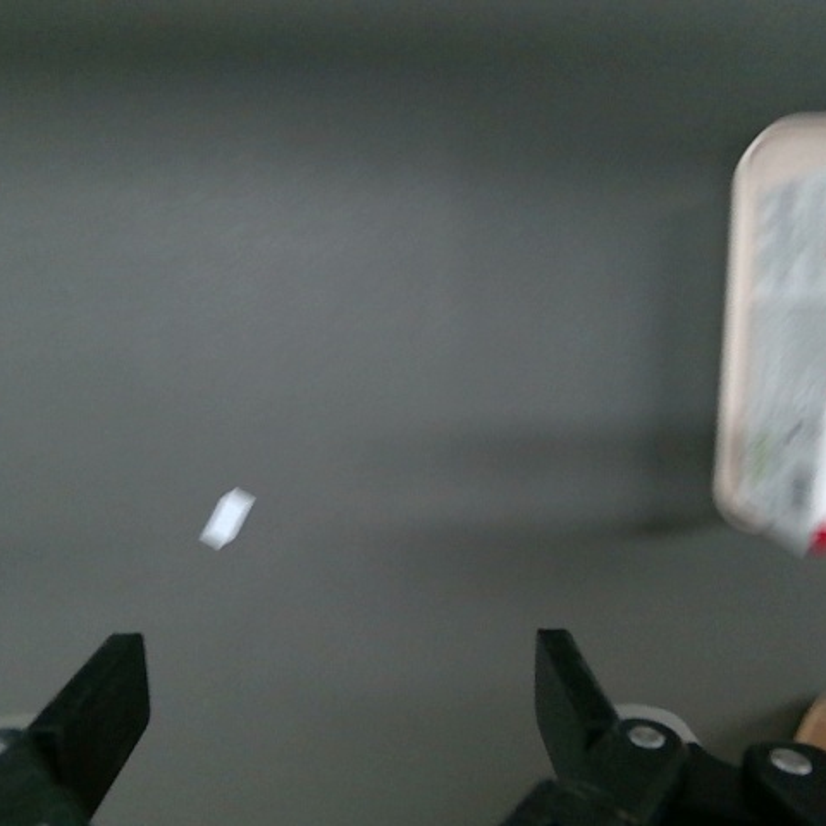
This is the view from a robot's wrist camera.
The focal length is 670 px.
Operator: What is the two-direction offset between the gripper axis and the tray @ (794, 145)?
Robot: Right: 27.9 cm and up: 18.4 cm
Operator: how far forward along the tool axis is the tray @ (794, 145) relative to the finger tips
Robot: Around 29.9 cm
